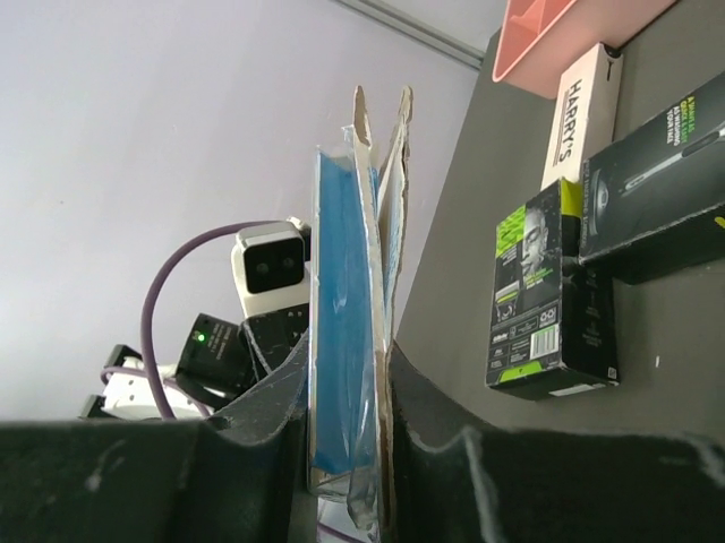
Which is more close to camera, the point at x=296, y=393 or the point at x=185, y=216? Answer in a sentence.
In the comparison between the point at x=296, y=393 and the point at x=185, y=216, the closer to the camera is the point at x=296, y=393.
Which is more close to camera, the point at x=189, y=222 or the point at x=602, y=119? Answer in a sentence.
In the comparison between the point at x=189, y=222 and the point at x=602, y=119, the closer to the camera is the point at x=602, y=119.
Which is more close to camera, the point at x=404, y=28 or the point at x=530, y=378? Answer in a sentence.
In the comparison between the point at x=404, y=28 and the point at x=530, y=378, the closer to the camera is the point at x=530, y=378.
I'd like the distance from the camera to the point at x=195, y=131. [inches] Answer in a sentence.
Relative to the camera, the point at x=195, y=131 sits at a depth of 32.8 inches.
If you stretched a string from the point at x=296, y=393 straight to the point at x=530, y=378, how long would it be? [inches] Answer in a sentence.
The point at x=296, y=393 and the point at x=530, y=378 sit about 12.3 inches from each other.
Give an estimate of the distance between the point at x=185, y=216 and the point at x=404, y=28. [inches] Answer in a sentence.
Going straight from the point at x=185, y=216 to the point at x=404, y=28 covers 23.2 inches.
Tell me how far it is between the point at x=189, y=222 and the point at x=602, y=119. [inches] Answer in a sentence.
The point at x=602, y=119 lies at a distance from the point at x=189, y=222 of about 27.1 inches.
